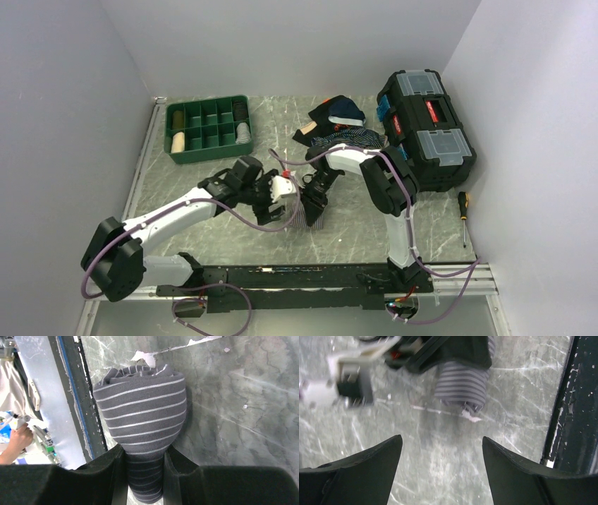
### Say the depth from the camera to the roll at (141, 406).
roughly 88 mm

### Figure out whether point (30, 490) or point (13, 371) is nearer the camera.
point (30, 490)

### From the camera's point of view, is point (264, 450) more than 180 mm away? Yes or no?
no

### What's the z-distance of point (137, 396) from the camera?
roughly 86 mm

